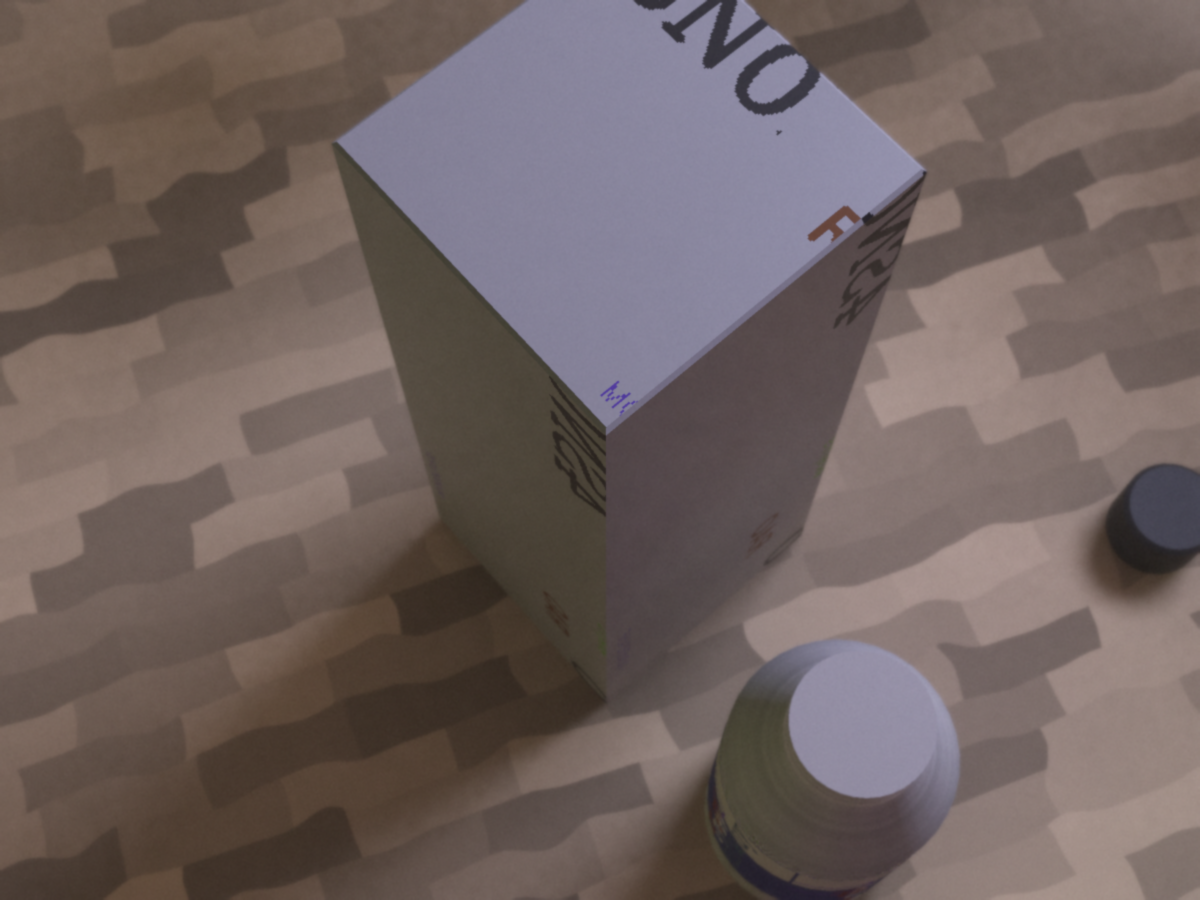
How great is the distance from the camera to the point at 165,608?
0.47 meters

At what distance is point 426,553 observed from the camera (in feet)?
1.57

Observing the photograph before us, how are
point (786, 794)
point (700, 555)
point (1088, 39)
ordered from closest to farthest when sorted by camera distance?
point (786, 794) → point (700, 555) → point (1088, 39)

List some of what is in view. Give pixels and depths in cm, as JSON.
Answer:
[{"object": "cylinder", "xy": [1157, 519], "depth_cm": 46.0}]

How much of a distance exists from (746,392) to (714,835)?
16.1cm

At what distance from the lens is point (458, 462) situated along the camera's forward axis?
39.8 cm

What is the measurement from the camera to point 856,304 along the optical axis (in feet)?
1.06

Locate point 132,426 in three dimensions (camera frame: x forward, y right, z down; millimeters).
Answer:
(492, -133, -7)

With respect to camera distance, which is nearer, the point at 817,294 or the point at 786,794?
the point at 817,294

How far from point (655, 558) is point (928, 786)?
0.247 ft

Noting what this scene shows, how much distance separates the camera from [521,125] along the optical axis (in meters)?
0.29

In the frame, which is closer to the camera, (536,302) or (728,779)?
(536,302)

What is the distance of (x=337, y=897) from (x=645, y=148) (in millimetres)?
240

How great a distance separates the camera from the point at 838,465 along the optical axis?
487 mm

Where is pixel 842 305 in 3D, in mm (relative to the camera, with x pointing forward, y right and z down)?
(317, 45, -27)

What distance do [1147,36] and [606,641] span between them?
0.913 feet

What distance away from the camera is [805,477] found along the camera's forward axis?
419mm

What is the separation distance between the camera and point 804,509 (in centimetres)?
45.1
